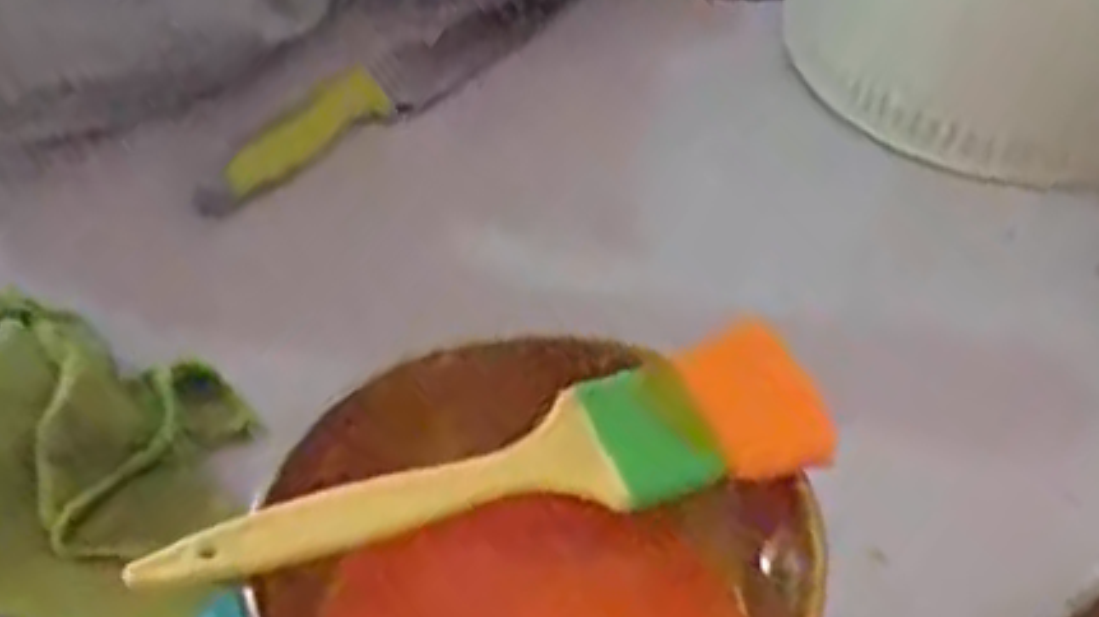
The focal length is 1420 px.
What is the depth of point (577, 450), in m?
0.448
